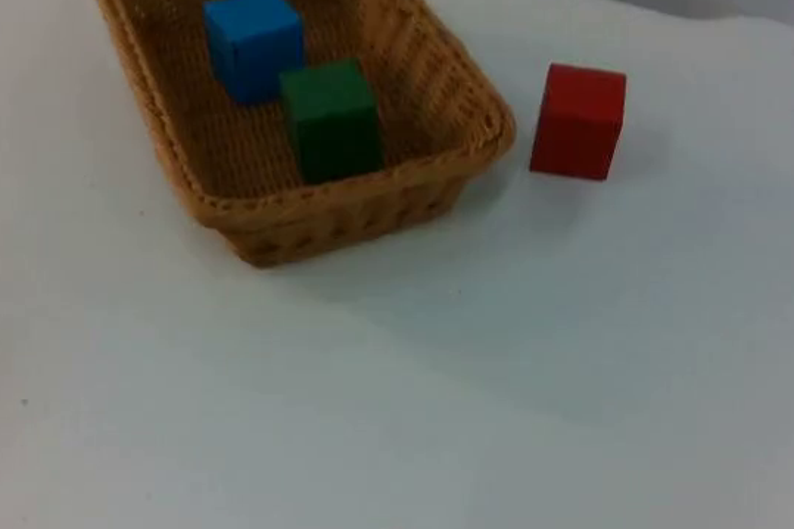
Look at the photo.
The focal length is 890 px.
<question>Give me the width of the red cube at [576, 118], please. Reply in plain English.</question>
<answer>About 48 millimeters across.</answer>
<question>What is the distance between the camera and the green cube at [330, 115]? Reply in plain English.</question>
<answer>The green cube at [330, 115] sits about 514 millimeters away.</answer>
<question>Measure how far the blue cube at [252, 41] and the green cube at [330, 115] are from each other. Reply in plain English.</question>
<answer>Around 91 millimeters, point to point.</answer>
